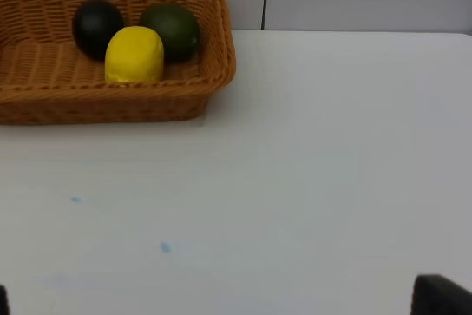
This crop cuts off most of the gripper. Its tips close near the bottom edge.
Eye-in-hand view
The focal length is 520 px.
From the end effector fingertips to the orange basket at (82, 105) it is 412 mm.
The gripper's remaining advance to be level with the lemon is 423 mm.
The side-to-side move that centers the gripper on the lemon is 62 mm to the left.
